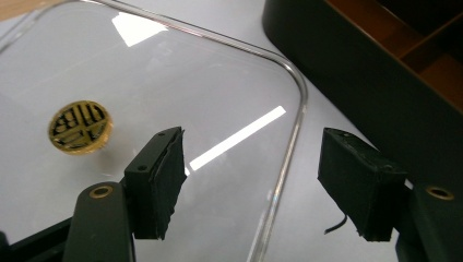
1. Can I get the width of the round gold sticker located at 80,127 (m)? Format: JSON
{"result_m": 0.035}
